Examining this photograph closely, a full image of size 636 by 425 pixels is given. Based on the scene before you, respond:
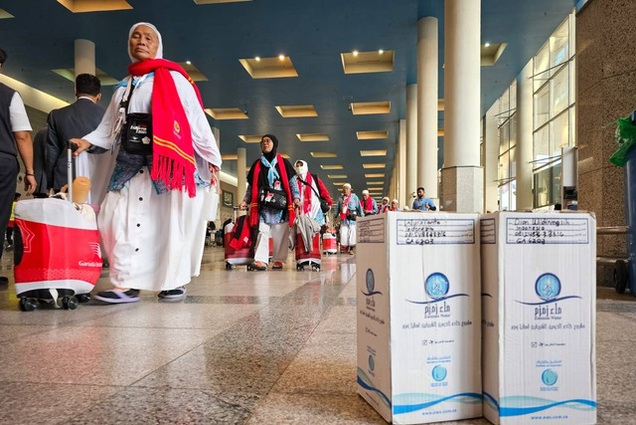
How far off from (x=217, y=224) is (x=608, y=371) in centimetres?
3551

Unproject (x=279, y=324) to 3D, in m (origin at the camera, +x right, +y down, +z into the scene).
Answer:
(-0.23, 0.67, 2.85)

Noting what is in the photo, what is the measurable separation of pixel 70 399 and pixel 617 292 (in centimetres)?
511

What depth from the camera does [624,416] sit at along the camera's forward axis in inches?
55.3

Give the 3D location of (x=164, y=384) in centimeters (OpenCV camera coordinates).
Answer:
(-55, 62, 171)

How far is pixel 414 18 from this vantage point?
45.9 ft

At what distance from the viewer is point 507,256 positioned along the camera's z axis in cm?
131

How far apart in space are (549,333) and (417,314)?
0.37 metres

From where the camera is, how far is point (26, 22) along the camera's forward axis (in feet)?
44.4

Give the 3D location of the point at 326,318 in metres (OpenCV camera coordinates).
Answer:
(0.05, 0.69, 3.07)

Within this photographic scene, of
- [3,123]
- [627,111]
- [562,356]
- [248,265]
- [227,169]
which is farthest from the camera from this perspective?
[227,169]

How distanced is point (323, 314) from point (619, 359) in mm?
1765

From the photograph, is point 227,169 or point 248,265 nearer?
point 248,265

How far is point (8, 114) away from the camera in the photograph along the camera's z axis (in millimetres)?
4508

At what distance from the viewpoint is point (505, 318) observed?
1.31 metres

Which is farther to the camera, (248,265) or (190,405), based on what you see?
(248,265)

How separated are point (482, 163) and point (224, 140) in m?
15.7

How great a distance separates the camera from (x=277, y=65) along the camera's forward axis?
734 inches

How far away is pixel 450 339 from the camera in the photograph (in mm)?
1373

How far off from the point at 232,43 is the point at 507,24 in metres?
8.69

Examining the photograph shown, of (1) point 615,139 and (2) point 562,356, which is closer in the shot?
(2) point 562,356

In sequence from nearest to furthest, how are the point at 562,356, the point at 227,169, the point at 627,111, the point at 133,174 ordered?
1. the point at 562,356
2. the point at 133,174
3. the point at 627,111
4. the point at 227,169

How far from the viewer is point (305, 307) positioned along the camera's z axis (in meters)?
3.60
